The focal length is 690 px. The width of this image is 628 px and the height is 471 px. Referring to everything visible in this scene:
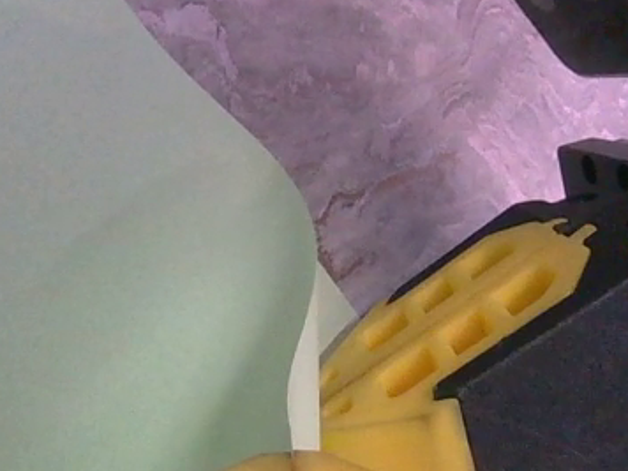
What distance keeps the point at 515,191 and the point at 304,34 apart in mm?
100

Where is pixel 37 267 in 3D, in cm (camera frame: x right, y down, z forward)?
(-4.4, 0.5, 10.7)

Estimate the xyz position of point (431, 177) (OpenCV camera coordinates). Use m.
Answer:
(0.031, -0.016, 0.188)

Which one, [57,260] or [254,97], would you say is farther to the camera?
[254,97]

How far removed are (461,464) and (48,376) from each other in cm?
6.5

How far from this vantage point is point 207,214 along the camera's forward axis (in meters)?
0.132

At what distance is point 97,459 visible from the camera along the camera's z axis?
114 millimetres

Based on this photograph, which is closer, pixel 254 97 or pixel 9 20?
pixel 9 20

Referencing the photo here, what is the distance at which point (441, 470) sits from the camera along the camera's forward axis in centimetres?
10.2

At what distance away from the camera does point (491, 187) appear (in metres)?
0.212

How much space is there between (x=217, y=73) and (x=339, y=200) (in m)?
0.043

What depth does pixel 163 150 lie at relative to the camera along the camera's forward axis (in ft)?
0.411

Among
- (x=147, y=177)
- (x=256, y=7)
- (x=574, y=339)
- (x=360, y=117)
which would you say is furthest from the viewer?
(x=360, y=117)

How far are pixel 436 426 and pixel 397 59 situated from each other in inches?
4.20

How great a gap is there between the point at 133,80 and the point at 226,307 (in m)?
0.046

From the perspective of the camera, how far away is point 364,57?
169mm

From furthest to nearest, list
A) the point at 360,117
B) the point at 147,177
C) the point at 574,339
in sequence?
the point at 360,117, the point at 147,177, the point at 574,339

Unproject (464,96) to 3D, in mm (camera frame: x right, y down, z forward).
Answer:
(44, -40, 203)

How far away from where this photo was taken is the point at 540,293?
0.117 meters

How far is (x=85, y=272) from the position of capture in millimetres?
113

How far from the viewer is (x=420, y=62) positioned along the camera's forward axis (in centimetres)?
18.7

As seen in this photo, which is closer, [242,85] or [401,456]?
[401,456]

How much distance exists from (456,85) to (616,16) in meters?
0.084
